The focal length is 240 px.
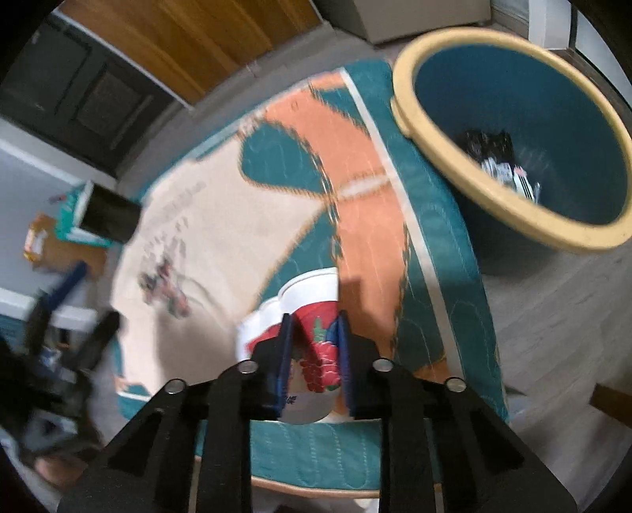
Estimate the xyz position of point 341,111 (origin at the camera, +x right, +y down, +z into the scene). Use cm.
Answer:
(2.4, -14.1, 19.8)

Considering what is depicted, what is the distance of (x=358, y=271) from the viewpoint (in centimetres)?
16.1

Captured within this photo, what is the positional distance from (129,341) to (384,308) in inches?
14.25

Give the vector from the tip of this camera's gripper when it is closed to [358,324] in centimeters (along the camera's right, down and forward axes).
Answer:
(2.6, 0.5, 2.2)

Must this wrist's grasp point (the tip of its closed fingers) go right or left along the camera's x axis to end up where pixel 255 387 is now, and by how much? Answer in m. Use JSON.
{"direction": "left", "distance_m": 0.021}

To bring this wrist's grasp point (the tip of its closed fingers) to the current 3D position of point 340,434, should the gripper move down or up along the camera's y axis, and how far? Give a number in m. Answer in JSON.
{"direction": "down", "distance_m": 0.081}

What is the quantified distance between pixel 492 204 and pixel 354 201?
0.098 metres

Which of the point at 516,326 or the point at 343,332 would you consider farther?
the point at 516,326

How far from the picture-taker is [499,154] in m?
0.229

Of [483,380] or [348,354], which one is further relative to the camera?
[483,380]

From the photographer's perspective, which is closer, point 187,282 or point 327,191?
point 327,191

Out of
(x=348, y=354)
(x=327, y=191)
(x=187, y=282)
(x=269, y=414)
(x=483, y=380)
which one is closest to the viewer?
(x=269, y=414)

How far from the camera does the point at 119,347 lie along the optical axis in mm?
288

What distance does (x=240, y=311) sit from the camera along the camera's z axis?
0.196 meters

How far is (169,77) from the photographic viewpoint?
556 millimetres

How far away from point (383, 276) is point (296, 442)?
0.138 meters

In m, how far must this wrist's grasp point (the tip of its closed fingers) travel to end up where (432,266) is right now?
0.079

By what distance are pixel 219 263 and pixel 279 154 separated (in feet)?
0.400

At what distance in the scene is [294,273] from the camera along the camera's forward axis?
0.602 ft

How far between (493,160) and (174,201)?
430mm

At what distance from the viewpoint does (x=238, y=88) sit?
0.722 metres

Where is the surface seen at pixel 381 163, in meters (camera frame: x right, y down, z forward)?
(0.049, -0.074, 0.170)

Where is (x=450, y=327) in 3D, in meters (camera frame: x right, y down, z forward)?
(0.080, 0.039, 0.125)

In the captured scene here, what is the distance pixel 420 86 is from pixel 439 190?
0.378 feet

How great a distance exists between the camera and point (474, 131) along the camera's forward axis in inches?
10.14

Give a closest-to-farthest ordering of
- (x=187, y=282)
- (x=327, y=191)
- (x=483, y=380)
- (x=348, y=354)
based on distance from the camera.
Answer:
(x=348, y=354) < (x=483, y=380) < (x=327, y=191) < (x=187, y=282)

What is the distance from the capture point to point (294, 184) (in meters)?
0.205
